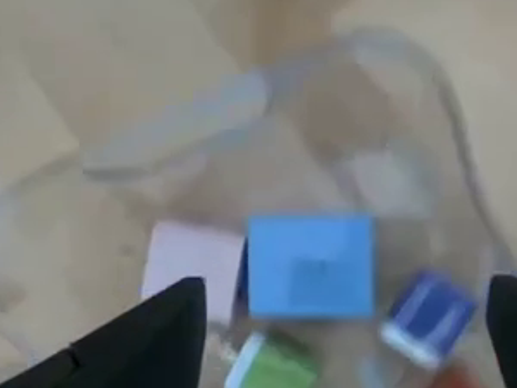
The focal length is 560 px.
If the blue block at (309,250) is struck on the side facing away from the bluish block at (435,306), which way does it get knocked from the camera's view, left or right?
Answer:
right
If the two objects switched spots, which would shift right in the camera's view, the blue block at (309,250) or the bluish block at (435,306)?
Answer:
the blue block
